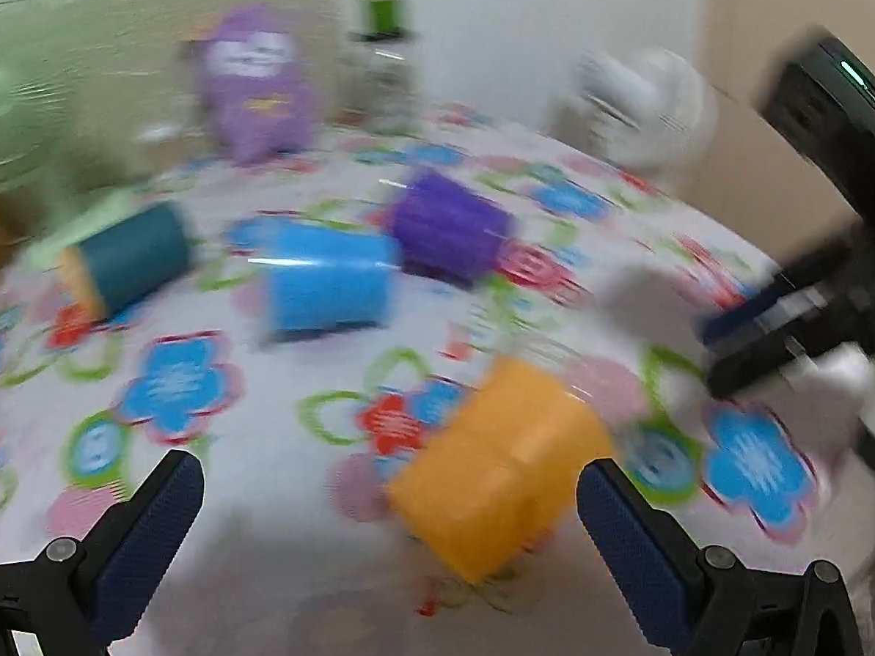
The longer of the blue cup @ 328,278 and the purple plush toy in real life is the purple plush toy.
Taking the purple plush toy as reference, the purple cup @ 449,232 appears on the right side in the photo.
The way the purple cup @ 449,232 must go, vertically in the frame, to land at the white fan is up.
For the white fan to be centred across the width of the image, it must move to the left.
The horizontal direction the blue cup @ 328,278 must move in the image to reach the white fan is right.
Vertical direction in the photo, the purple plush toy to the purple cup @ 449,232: down.
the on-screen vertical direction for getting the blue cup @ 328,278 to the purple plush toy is up
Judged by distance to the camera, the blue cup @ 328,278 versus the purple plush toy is closer.
